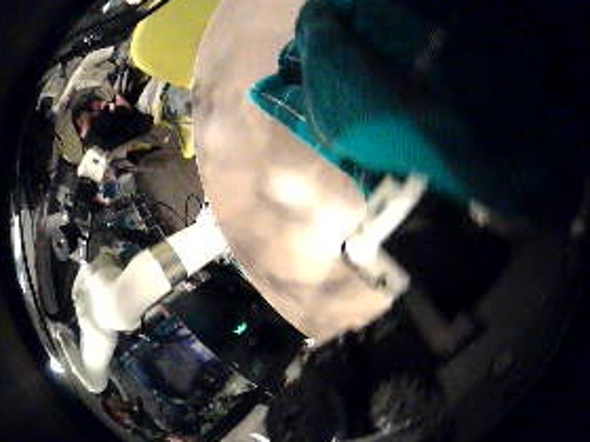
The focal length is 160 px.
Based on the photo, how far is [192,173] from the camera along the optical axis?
5.023ft

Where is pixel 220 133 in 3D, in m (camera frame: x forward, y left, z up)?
(0.167, 0.093, 0.106)

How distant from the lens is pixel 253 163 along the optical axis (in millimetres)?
161

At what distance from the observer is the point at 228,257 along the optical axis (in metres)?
0.392

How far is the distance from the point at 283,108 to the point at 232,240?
209 millimetres

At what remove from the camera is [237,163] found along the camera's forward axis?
0.174 m

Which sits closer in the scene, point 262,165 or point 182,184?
point 262,165

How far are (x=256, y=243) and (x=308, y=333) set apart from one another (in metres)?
0.215

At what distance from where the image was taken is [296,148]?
0.434 ft

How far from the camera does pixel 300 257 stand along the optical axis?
0.189 meters

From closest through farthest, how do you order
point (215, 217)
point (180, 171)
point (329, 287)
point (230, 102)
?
point (230, 102) < point (329, 287) < point (215, 217) < point (180, 171)

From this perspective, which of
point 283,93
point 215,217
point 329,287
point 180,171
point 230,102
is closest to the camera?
point 283,93

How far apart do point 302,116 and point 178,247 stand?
0.316 m

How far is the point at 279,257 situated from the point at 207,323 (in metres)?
0.322

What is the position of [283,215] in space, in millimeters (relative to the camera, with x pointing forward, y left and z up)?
(173, 13, 6)

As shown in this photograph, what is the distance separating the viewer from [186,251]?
27.9cm

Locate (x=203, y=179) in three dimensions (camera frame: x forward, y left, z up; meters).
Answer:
(0.223, 0.144, 0.062)

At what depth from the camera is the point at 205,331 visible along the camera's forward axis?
0.315m

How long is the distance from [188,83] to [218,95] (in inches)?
27.55

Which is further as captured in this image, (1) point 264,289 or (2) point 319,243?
(1) point 264,289

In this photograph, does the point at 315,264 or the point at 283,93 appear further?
the point at 315,264

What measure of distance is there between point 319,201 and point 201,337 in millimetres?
413

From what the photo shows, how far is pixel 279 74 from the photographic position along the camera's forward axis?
0.093 metres
